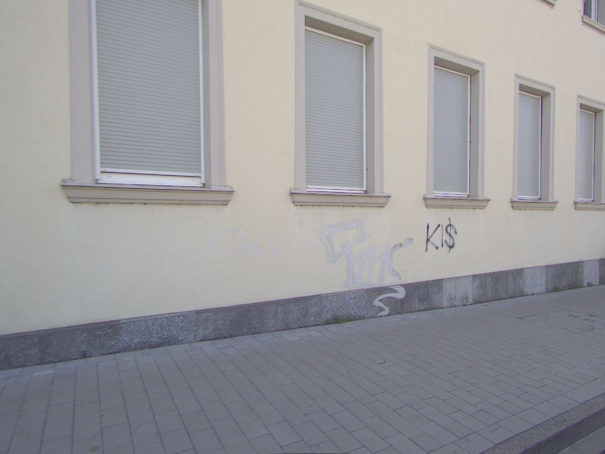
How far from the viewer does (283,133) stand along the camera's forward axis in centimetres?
463

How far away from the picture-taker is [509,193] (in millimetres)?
7092

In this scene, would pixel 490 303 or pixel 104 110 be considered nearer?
pixel 104 110

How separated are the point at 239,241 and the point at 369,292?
81.8 inches

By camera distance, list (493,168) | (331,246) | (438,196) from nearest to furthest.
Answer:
(331,246)
(438,196)
(493,168)

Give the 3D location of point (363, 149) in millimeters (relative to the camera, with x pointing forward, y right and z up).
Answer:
(5499, 913, 1105)

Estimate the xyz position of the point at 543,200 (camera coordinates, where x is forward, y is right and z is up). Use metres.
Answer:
(7.59, 4.99, 0.53)

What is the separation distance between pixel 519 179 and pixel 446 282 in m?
3.09

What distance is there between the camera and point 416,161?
5.82 meters

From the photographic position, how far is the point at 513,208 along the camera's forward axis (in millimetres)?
7114

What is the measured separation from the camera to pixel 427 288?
19.5ft

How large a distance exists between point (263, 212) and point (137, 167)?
57.1 inches

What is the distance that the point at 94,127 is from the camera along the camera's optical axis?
3.79 m

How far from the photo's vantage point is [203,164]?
4.25 metres

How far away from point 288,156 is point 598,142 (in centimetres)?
862

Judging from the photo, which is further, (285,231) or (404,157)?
(404,157)

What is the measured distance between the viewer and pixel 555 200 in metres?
8.01

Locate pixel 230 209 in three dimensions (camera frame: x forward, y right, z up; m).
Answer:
(4.33, -0.83, 0.20)

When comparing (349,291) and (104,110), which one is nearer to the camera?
(104,110)

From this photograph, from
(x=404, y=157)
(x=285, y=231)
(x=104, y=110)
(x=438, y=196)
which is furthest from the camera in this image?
(x=438, y=196)

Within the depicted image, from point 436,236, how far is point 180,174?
4.10 m

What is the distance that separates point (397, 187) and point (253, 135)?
2.39 metres

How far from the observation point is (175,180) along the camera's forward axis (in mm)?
4233
